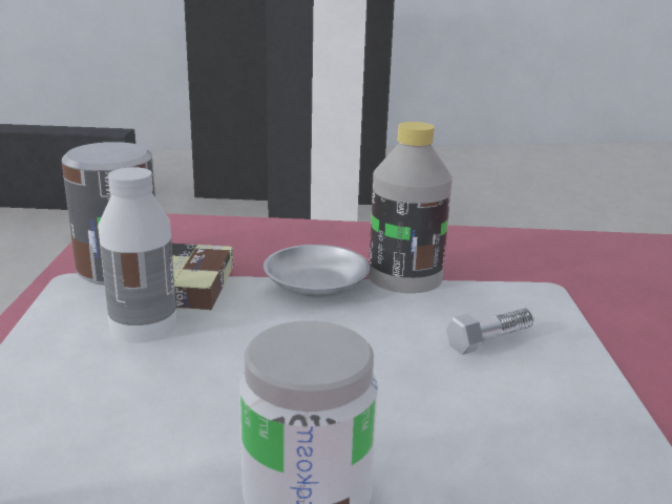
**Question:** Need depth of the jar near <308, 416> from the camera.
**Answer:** 0.344 meters.

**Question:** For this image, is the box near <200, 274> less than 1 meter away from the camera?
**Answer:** Yep.

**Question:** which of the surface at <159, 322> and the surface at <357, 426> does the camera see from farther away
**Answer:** The surface at <159, 322>.

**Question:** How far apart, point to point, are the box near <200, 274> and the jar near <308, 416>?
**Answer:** 0.292 meters.

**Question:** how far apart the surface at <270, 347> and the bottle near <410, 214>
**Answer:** 0.269 meters.

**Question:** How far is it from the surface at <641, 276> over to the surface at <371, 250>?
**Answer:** 0.261 meters.

